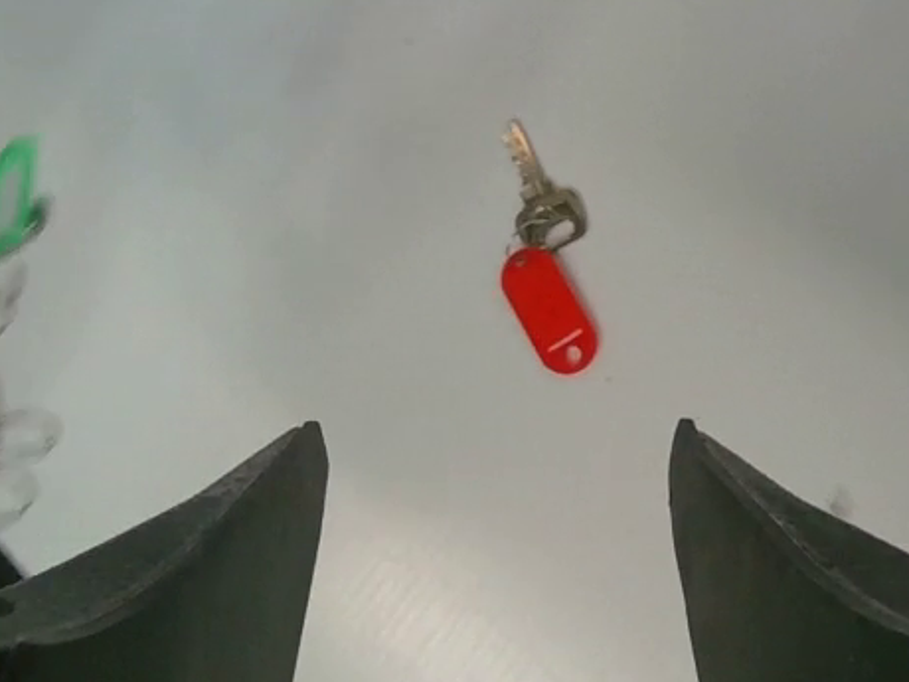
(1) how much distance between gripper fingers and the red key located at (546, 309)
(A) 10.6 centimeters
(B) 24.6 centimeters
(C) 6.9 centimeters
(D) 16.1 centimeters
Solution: D
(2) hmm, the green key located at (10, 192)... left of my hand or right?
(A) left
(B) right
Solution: A
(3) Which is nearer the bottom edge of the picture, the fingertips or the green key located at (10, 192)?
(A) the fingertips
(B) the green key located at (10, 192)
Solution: A
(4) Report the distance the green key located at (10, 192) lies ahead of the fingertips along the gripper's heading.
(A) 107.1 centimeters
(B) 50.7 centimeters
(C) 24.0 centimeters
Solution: C
